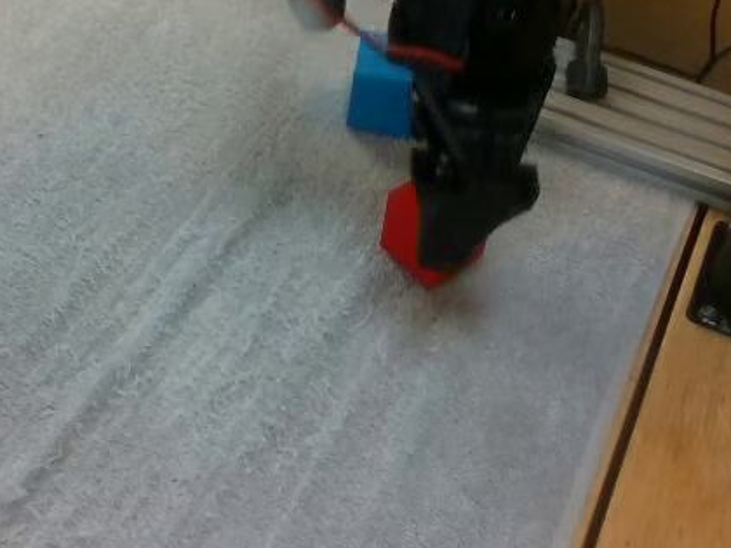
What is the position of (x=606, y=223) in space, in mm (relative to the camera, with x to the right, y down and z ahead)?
(131, -27, 583)

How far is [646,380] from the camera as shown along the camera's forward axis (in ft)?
1.711

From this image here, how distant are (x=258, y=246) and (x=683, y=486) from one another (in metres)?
0.234

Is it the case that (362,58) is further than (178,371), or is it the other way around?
(362,58)

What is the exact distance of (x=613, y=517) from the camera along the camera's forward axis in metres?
0.471

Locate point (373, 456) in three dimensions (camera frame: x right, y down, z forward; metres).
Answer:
(0.004, 0.082, 0.474)

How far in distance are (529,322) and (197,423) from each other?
17.4cm

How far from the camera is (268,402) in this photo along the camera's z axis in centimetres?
48.5

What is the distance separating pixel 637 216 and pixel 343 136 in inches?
6.65

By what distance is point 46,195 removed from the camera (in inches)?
21.59

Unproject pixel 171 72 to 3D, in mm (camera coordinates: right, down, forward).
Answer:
(-113, -118, 618)

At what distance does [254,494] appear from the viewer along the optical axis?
0.455 m

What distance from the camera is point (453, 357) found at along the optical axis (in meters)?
0.515

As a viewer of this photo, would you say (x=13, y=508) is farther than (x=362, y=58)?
No

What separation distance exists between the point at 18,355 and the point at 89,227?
8.4cm

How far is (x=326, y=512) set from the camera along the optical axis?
45.5 centimetres

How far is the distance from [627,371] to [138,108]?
30.1 centimetres

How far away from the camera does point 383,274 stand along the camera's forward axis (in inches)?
21.37

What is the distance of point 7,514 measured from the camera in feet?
1.437

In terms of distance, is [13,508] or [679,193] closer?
[13,508]

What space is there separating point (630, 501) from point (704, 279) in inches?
5.90
